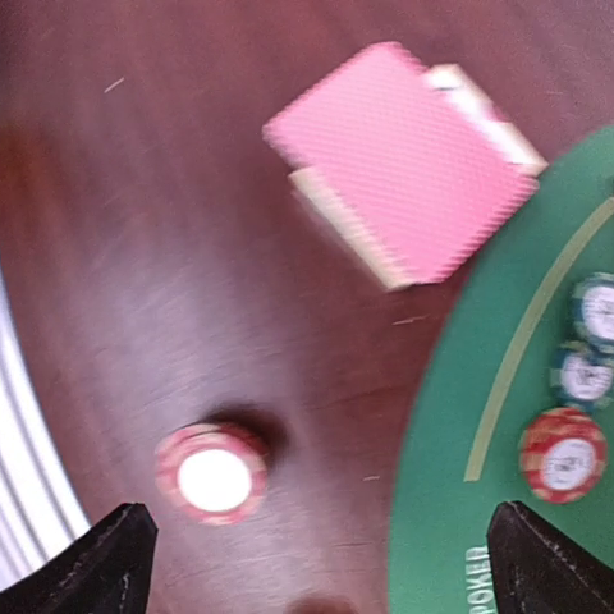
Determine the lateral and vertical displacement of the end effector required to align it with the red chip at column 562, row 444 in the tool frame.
Right: 11.0 cm, down: 3.9 cm.

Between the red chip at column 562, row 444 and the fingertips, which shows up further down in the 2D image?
The fingertips.

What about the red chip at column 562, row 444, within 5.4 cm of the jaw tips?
No.

